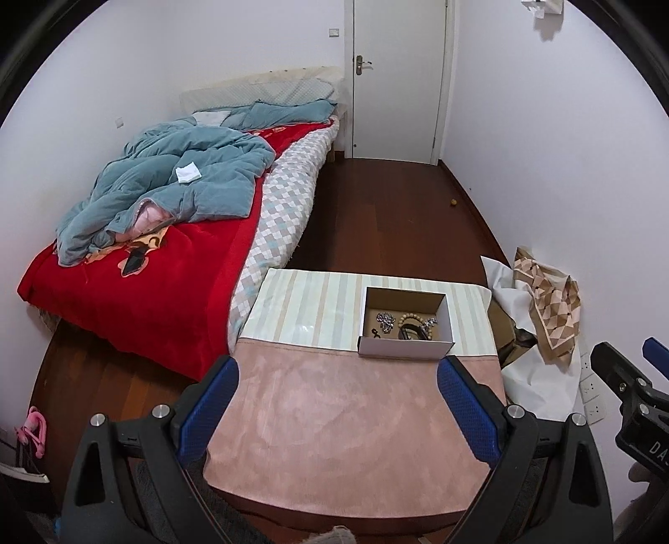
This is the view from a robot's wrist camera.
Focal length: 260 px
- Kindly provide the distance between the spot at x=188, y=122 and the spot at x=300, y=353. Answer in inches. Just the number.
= 73.9
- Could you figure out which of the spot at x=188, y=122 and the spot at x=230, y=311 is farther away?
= spot at x=188, y=122
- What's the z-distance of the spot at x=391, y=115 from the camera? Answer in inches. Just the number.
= 76.2
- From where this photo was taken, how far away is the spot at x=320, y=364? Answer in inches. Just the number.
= 19.0
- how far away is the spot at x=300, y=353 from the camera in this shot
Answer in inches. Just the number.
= 19.6
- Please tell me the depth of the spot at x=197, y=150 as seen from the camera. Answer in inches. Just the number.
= 35.2
